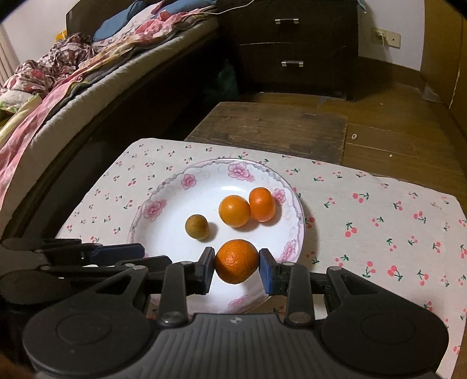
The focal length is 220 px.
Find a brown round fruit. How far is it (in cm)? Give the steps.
Position in the image: (197, 226)
Edges: (197, 214), (197, 239)
Size in pixels = 239 - 214 = 25 px
Physical size ≈ 2.6 cm
Depth = focal length · physical size / size in pixels = 220 · 2.6 / 25 = 22.9 cm
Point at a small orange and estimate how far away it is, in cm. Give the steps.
Position in the image: (237, 259)
Edges: (219, 277), (252, 244)
Size in pixels = √((252 - 219)² + (277 - 244)²) = 47 px
Physical size ≈ 3.0 cm
Depth = focal length · physical size / size in pixels = 220 · 3.0 / 47 = 14.0 cm
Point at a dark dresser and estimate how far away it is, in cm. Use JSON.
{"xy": [299, 46], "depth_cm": 69.1}
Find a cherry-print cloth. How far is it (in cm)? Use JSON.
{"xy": [399, 234], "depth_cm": 18.6}
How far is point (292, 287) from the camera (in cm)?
7.6
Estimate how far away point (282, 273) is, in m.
0.10
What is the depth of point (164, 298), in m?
0.07
